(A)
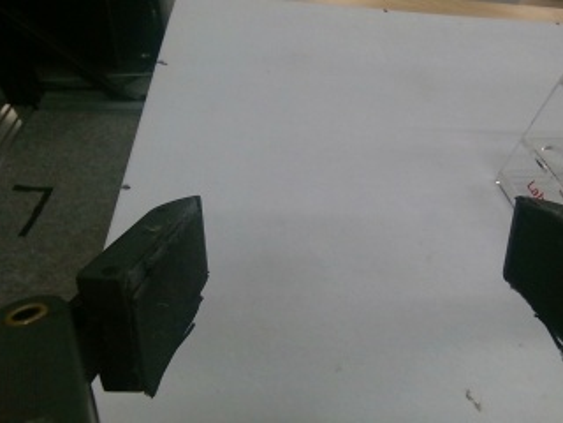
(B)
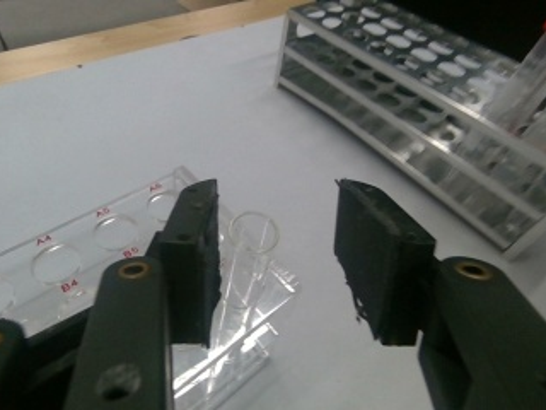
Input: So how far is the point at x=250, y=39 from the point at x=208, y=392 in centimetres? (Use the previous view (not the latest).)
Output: 27.0 cm.
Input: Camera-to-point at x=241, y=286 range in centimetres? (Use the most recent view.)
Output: 13.7 cm.
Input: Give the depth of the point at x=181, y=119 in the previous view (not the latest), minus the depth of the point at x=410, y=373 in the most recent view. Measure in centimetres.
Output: 5.0 cm.
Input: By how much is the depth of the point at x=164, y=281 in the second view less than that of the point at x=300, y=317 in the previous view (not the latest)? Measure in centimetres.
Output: 9.6 cm.
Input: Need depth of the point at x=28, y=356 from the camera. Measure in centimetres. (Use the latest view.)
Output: 5.8 cm.
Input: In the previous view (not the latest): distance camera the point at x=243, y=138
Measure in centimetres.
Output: 23.9 cm.
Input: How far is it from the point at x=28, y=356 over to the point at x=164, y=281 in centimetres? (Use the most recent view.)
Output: 2.5 cm.
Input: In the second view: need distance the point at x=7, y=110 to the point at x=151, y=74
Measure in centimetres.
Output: 12.7 cm.
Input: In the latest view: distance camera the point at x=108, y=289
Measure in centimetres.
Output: 6.5 cm.
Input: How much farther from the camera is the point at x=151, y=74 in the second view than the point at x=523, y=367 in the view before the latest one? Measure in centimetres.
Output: 19.1 cm.
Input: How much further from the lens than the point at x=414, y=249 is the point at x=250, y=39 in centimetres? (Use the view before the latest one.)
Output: 12.6 cm.
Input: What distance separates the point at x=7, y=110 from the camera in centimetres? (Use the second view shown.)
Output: 28.1 cm.
